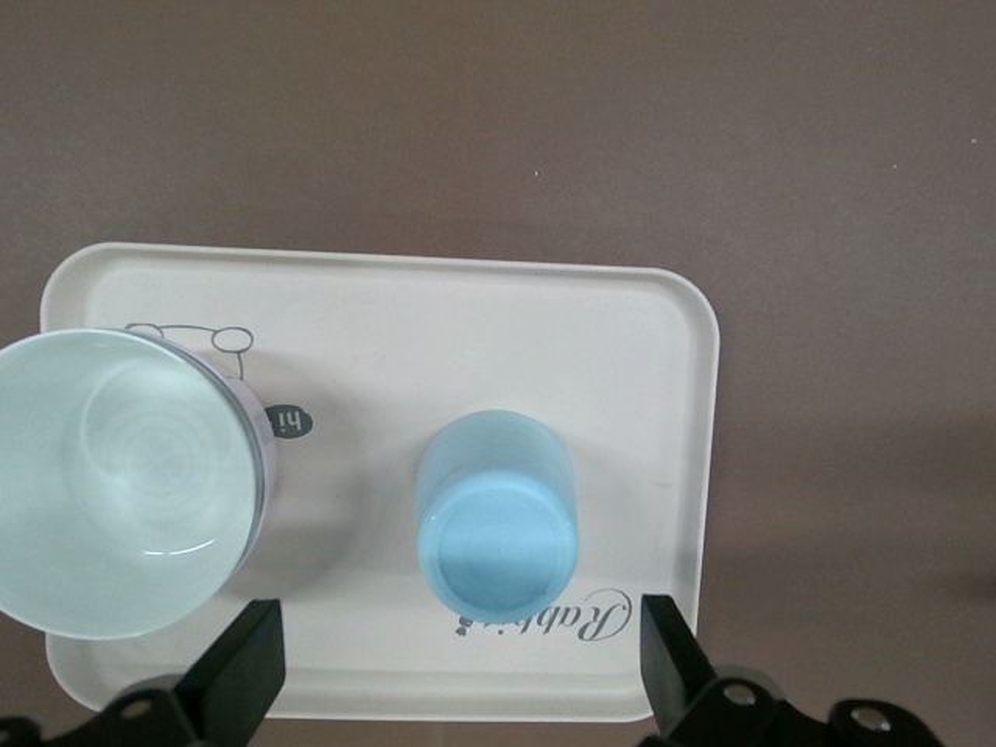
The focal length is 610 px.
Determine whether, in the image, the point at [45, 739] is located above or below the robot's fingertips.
Below.
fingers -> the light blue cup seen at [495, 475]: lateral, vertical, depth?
0.8 cm right, 2.6 cm up and 4.4 cm forward.
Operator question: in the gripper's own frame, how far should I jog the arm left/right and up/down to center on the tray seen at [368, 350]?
5.3 cm left and 6.5 cm up.
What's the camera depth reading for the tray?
28.1 cm.
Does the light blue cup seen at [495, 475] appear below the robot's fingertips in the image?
No.
